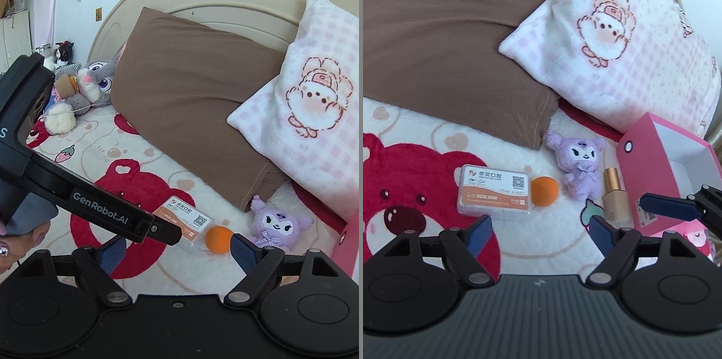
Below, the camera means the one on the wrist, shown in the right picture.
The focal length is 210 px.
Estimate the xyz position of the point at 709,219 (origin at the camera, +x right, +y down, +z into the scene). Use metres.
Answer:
(0.138, 0.035, 0.127)

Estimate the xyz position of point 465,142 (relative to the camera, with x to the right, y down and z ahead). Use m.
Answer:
(-0.110, -0.053, 0.278)

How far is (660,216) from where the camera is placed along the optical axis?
27.3 cm

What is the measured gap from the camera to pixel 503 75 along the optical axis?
0.855 feet

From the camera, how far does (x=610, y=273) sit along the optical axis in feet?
0.21

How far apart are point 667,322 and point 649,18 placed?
0.43 metres

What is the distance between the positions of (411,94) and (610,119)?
13.91 inches

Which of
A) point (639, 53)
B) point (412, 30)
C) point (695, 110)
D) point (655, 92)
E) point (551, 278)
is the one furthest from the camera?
point (695, 110)

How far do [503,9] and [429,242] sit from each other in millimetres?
316

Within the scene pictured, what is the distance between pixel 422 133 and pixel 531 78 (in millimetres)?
179

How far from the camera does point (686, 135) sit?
1.239 feet

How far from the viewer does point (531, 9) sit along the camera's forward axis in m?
0.24

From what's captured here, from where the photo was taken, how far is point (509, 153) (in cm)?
30.2

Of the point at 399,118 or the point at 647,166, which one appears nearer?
the point at 399,118

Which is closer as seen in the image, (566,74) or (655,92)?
(566,74)

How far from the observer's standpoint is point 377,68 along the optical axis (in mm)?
205

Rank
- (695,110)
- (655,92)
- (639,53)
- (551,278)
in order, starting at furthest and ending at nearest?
(695,110) → (655,92) → (639,53) → (551,278)

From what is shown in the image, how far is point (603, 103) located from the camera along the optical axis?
323 millimetres

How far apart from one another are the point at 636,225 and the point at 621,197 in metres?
0.06

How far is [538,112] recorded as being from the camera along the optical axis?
0.995 ft

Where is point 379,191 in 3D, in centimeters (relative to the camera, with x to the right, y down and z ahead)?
(-20.0, 1.7, 19.5)

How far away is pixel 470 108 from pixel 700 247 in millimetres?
569

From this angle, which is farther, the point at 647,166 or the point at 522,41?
the point at 647,166
